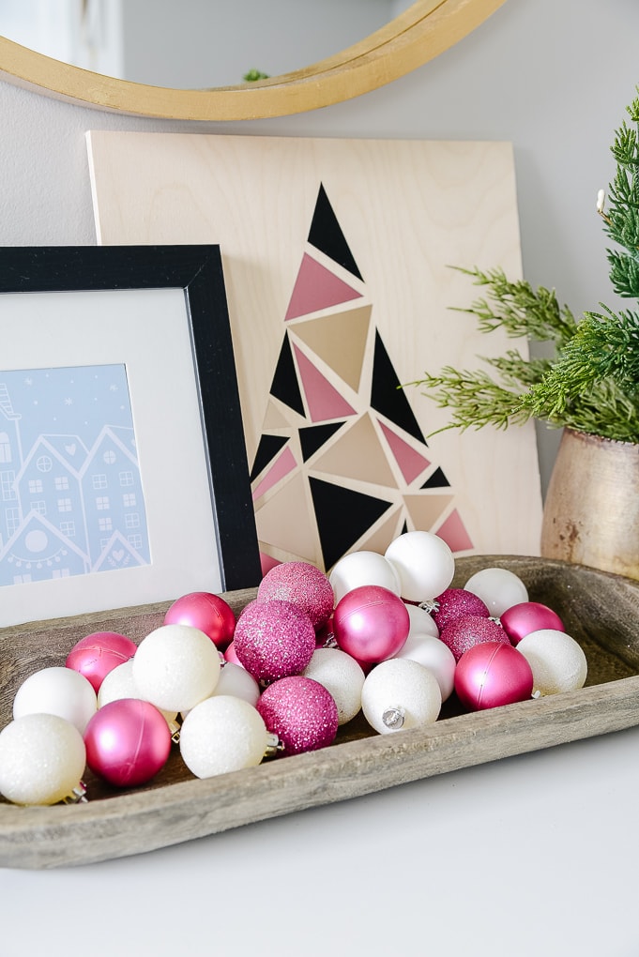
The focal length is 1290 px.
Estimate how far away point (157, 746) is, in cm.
87.1
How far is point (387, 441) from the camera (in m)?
1.206
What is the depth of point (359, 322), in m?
1.197
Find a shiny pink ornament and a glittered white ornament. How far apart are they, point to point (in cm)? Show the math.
Shiny pink ornament: at (128, 742), depth ≈ 86.3 cm
Glittered white ornament: at (176, 667), depth ≈ 88.6 cm
Difference in the image plane ≈ 5.6 cm
Depth difference = 88.6 - 86.3 = 2.3 cm
Distance = sqrt(difference in the image plane^2 + depth difference^2) = sqrt(5.6^2 + 2.3^2) = 6.1 cm
